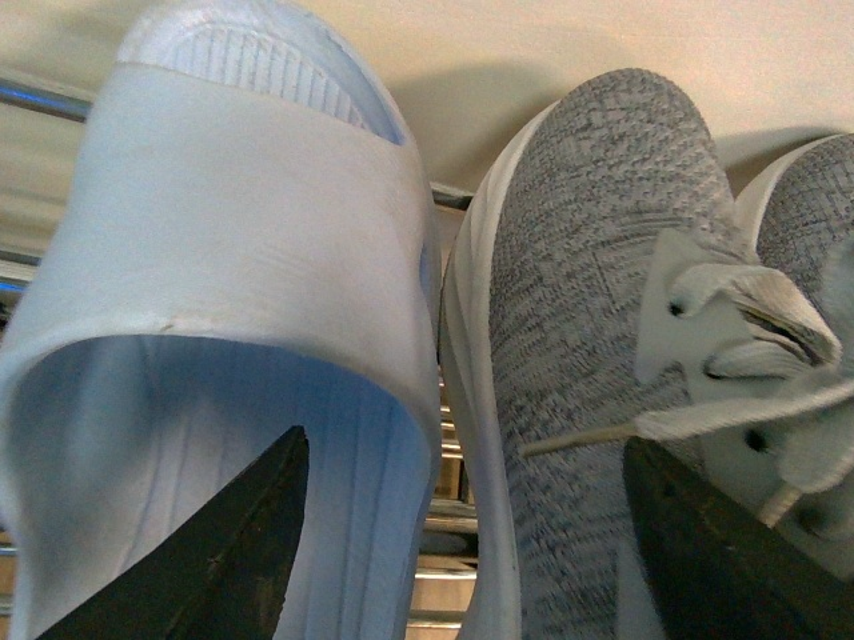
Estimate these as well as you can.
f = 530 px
> Would the slipper located at (228, 267) survive a crop that discards the left half of the image?
No.
> If the wrist rolled 180 degrees so the camera is upside down, would the sneaker located at (589, 332) show up to the left or right of the slipper located at (228, 267)?
Left.
> Would swinging the camera left bring the sneaker located at (589, 332) closer to the middle of the image?
No.
